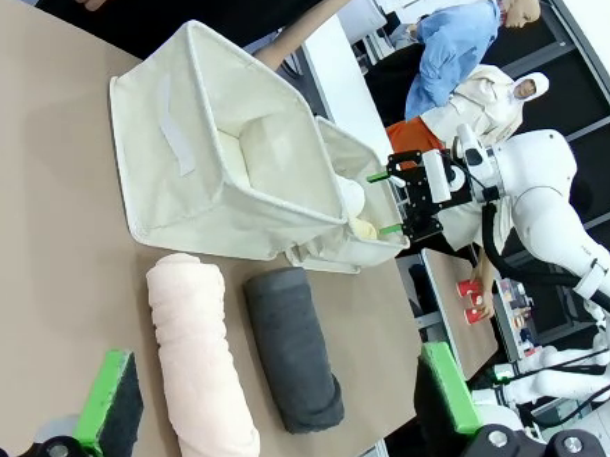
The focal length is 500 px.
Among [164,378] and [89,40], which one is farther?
[89,40]

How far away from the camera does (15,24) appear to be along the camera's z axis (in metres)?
0.45

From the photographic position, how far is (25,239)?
384mm

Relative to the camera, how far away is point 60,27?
0.52 m

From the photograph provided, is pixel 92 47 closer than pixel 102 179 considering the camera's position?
No

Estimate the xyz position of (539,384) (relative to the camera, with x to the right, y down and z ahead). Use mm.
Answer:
(987, 646, 1888)

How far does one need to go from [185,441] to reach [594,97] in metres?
4.39

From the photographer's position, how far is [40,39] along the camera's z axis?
478mm

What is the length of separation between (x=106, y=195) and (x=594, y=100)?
4325mm

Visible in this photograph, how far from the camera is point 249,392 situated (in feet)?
1.86

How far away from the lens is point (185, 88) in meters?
0.50

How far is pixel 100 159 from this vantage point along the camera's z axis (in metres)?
0.50

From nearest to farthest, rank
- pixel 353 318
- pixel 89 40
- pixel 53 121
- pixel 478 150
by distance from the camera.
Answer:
pixel 53 121 < pixel 89 40 < pixel 478 150 < pixel 353 318

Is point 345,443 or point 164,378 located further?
point 345,443

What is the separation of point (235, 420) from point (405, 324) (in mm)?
801

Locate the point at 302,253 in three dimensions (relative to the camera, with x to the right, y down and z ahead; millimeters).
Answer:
(-4, 39, 787)

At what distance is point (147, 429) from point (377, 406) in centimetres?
52.9

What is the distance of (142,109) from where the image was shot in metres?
0.53

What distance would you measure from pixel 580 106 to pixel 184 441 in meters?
4.35

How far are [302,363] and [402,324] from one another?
1.984 ft

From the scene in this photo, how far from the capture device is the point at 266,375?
0.61m

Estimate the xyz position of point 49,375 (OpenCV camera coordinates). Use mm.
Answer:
(-202, 119, 355)

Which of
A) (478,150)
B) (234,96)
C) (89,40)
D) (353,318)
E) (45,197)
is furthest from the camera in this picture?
(353,318)
